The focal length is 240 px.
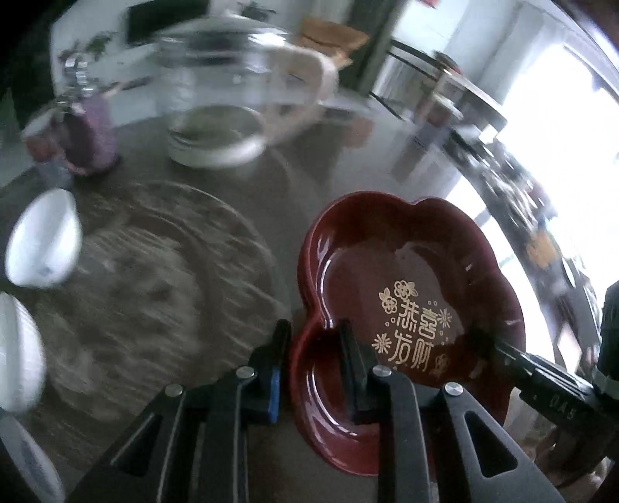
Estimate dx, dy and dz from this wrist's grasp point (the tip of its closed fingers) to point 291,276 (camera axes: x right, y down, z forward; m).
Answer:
(-0.020, -0.025, 0.094)

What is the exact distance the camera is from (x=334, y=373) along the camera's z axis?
12.5 centimetres

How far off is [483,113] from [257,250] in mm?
3117

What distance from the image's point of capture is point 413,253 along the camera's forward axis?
6.87 inches

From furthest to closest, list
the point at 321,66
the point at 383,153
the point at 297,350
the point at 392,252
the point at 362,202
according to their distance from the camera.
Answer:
1. the point at 383,153
2. the point at 321,66
3. the point at 392,252
4. the point at 362,202
5. the point at 297,350

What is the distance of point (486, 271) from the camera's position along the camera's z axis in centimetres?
14.7

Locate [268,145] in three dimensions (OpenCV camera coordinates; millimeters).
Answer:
(-64, -173, 308)

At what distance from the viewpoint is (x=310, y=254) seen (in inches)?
4.79

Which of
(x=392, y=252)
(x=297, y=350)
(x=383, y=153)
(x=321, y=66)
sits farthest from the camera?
(x=383, y=153)

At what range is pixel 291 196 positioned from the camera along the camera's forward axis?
272mm

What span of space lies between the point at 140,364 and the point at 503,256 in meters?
0.556

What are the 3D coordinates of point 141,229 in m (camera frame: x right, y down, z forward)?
(-0.183, -0.039, 0.205)

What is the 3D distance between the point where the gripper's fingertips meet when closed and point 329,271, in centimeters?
4.1

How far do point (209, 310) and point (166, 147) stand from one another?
0.257 m

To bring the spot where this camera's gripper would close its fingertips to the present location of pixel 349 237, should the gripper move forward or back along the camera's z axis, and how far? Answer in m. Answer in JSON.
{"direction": "forward", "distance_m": 0.029}

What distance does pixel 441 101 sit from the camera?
13.73 inches

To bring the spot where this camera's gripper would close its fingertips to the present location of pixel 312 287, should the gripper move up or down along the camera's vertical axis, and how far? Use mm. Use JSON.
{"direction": "up", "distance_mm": 25}

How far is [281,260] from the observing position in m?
0.230

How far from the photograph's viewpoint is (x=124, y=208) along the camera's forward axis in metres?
0.209

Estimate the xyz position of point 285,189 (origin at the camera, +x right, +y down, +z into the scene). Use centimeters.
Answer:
(-3.3, -9.2, 27.6)

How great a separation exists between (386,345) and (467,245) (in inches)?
3.85

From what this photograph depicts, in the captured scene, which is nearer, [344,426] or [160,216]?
[344,426]

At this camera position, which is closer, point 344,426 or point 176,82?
point 344,426

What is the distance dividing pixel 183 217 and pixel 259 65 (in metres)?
0.181

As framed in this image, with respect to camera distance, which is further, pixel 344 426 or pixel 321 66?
pixel 321 66

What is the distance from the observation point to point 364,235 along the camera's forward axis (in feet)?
0.536

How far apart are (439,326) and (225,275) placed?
0.185 meters
